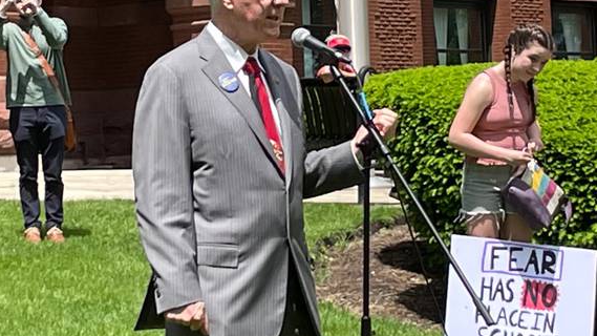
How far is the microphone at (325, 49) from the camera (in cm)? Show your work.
Edge pixels: (290, 38), (351, 50)
True span across the view ≈ 16.3 cm
Apparent span = √((351 − 290)² + (50 − 38)²) = 62 px
Focal length ≈ 1820 px
Distance = focal length × true span / apparent span = 1820 × 16.3 / 62 = 478.5 cm
